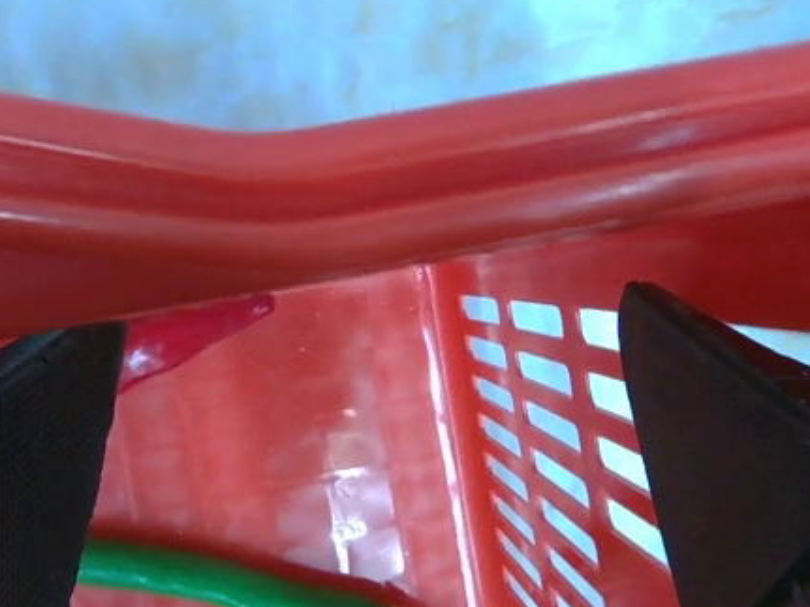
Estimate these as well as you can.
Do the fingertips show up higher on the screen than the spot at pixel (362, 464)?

Yes.

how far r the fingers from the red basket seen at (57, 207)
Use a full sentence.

The separation between the fingertips and the red basket seen at (57, 207) measures 3.3 inches.

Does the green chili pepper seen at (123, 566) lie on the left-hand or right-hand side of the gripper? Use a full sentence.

The green chili pepper seen at (123, 566) is positioned to the gripper's left.

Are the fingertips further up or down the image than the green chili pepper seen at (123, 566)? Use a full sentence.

In the image, the fingertips appear further up.

